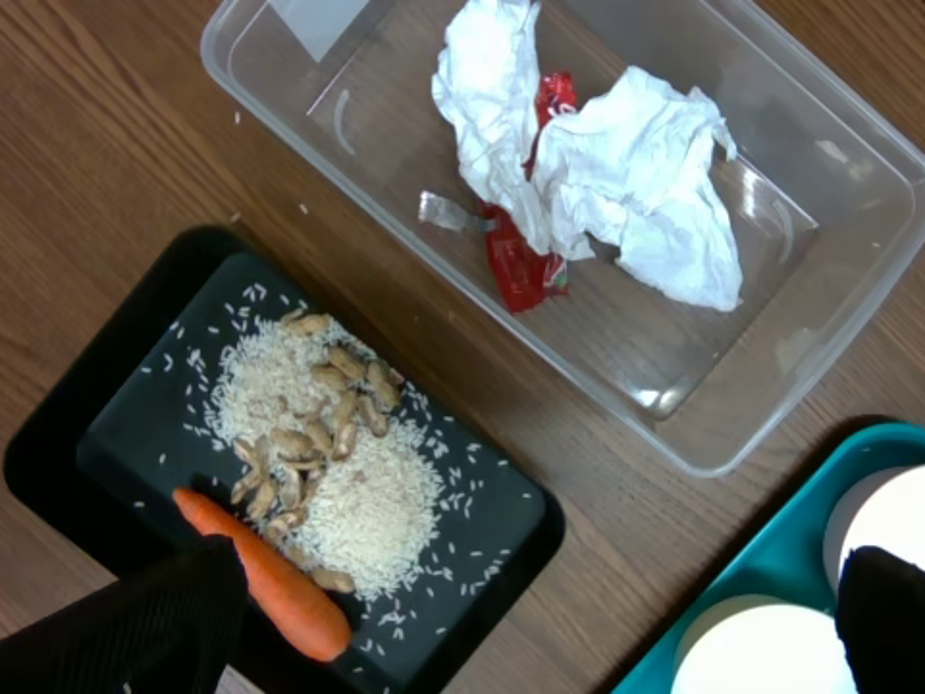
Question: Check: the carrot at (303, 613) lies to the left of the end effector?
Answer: yes

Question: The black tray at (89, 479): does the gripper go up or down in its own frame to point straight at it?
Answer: down

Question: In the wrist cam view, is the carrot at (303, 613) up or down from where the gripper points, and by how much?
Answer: down by 8.7 inches

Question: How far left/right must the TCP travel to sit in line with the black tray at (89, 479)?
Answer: left by 10.7 inches

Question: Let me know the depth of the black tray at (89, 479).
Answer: roughly 14.6 inches

